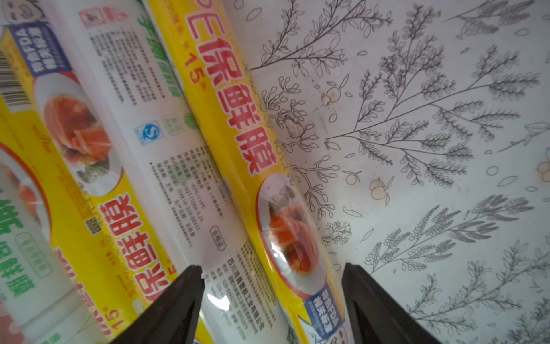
Should a planner that only sees the right half of the picture be able to grasp the white roll @ (166, 166)?
no
Suppose I flip the picture like a mirror. Where does the outer yellow roll @ (268, 184) land relative to the white roll @ (166, 166): left or right?
left
